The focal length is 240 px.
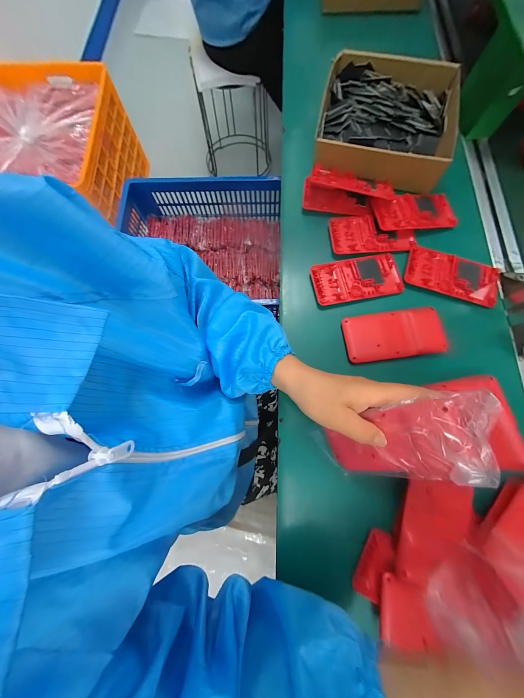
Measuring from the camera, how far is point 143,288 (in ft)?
0.62

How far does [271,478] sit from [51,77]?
6.015 ft

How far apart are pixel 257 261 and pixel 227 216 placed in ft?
0.79

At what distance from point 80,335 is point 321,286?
267 millimetres

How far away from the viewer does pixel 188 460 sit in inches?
9.54

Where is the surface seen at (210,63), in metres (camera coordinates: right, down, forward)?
(-0.191, -1.067, 0.872)

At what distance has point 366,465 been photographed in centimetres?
24.5

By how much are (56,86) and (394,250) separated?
65.21 inches

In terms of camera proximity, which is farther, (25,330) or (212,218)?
(212,218)

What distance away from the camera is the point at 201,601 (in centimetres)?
24.5

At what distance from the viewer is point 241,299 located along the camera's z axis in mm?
302

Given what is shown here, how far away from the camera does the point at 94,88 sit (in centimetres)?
104.0

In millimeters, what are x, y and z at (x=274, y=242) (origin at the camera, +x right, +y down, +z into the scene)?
(52, -427, 950)

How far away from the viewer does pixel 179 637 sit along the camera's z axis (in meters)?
0.22

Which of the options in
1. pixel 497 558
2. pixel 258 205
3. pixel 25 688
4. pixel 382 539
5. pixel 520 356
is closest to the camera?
pixel 25 688

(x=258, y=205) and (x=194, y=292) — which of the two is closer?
(x=194, y=292)

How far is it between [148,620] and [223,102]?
5.705 feet

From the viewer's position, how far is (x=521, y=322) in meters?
0.29

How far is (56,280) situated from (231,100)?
150.9cm

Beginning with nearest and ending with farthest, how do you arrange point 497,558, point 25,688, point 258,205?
point 25,688
point 497,558
point 258,205

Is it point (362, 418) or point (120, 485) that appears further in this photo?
point (362, 418)

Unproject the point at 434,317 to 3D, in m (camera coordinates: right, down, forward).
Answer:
(0.222, -0.041, 0.303)

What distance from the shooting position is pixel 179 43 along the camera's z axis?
173.5 cm
